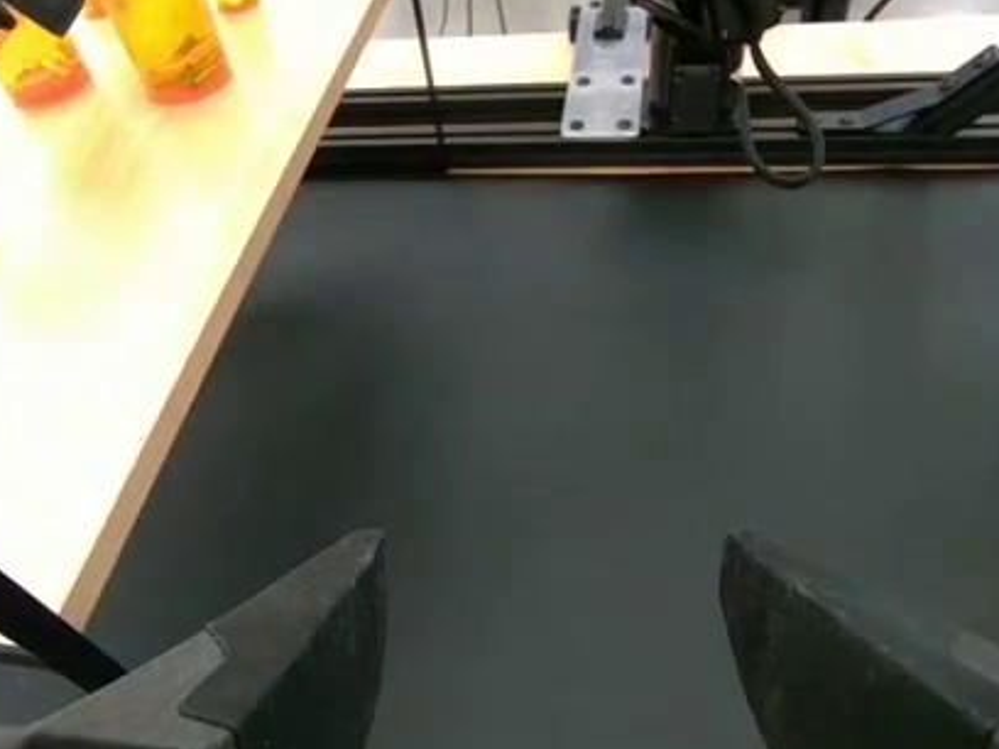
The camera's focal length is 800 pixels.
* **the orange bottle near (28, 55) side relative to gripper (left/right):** left
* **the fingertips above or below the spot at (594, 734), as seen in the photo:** above
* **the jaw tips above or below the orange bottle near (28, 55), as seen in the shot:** below
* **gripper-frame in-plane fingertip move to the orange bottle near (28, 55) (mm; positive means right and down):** [-207, -96]
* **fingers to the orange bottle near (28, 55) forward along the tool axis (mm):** 280
